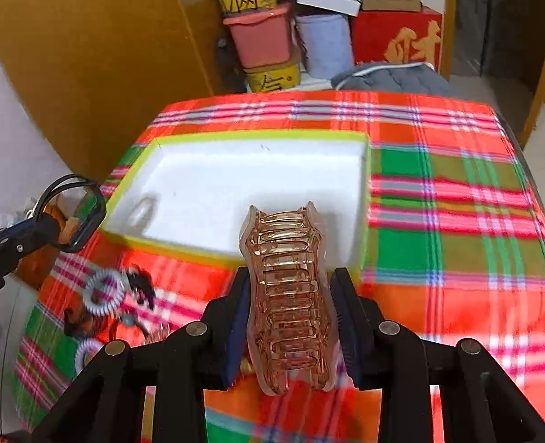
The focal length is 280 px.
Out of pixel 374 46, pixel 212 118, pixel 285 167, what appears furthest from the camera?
pixel 374 46

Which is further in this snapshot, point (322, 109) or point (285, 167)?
point (322, 109)

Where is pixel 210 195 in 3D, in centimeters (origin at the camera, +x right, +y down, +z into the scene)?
(-6.8, -2.7, 29.6)

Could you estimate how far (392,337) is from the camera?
2.86 inches

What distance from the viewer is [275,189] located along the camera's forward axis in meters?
0.282

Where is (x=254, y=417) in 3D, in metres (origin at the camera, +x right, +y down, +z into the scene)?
(-0.016, 0.141, 0.163)

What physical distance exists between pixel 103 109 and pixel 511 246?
1058 millimetres

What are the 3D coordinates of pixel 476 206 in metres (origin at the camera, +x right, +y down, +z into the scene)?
(0.198, -0.012, 0.215)

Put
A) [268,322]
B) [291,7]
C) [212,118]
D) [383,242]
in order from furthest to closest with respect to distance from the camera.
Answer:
[291,7] > [212,118] > [383,242] > [268,322]

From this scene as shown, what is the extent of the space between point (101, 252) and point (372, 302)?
31.0 centimetres

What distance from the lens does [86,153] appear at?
0.924 m

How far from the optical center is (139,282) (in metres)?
0.238

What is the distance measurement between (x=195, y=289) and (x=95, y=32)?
2.584 feet

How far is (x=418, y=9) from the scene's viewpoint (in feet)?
2.345

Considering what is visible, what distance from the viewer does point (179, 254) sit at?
0.236m

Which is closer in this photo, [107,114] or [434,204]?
[434,204]

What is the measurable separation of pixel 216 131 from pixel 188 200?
0.130m

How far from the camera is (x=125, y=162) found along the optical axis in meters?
0.391

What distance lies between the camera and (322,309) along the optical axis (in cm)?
12.1

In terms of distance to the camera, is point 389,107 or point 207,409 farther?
point 389,107

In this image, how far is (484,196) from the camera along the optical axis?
0.717 feet

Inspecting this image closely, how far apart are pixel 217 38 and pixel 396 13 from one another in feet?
2.187

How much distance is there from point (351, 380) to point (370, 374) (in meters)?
0.124
